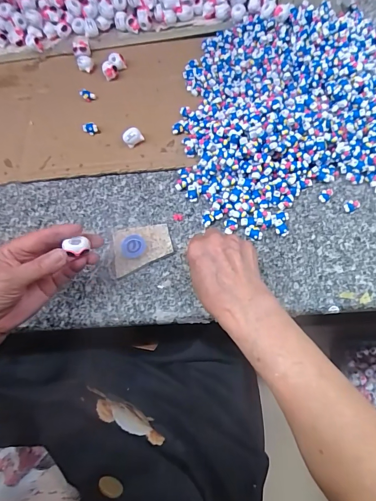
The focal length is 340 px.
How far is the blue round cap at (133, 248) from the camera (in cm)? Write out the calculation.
Endpoints: (120, 246), (146, 246)
True size: about 3.3 cm
Apparent size = 146 - 120 = 26 px
Depth = focal length * true size / apparent size = 340 * 3.3 / 26 = 43.2 cm
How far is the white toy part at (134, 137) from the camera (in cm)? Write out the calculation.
Endpoints: (124, 142), (140, 131)
True size: about 2.8 cm
Apparent size = sqrt((140 - 124)^2 + (142 - 131)^2) = 19 px
Depth = focal length * true size / apparent size = 340 * 2.8 / 19 = 50.1 cm
